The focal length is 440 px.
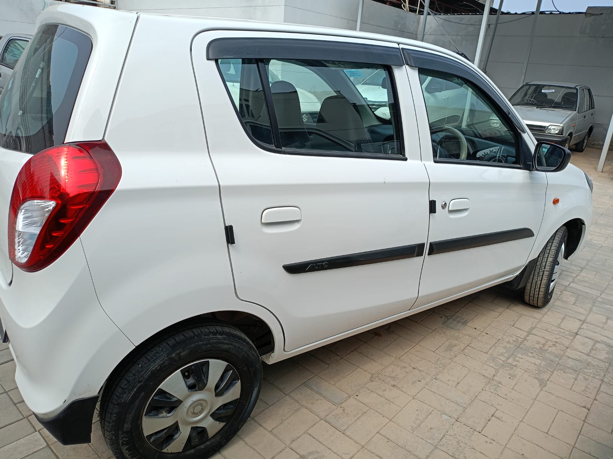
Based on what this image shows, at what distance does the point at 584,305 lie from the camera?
366cm

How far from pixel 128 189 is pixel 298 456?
1.41 metres

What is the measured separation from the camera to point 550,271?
3346 millimetres

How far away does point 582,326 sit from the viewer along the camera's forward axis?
3.33m

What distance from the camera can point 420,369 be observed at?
105 inches

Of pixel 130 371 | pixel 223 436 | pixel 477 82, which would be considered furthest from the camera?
pixel 477 82

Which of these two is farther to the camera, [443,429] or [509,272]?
[509,272]

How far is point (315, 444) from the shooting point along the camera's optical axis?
2084 millimetres

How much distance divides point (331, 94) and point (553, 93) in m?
10.6

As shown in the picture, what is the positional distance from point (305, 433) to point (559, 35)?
48.2 ft

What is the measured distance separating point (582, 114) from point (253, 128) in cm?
1158

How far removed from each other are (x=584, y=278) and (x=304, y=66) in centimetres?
366

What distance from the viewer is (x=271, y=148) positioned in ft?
5.93

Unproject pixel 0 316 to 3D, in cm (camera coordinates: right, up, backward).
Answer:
(-118, -34, -169)

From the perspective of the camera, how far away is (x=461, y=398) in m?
2.45

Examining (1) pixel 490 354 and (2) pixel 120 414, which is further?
(1) pixel 490 354

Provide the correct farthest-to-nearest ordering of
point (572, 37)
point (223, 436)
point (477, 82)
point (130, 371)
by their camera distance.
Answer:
point (572, 37)
point (477, 82)
point (223, 436)
point (130, 371)

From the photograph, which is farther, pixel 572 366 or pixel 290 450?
pixel 572 366

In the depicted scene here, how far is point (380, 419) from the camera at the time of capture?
2.26 metres

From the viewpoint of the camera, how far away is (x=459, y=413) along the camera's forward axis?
2.33 meters

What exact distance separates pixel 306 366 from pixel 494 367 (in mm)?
1180

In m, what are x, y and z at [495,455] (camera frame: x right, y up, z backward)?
(0.90, -1.08, -2.09)

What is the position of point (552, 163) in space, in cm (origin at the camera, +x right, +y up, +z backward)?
(165, 45, -294)
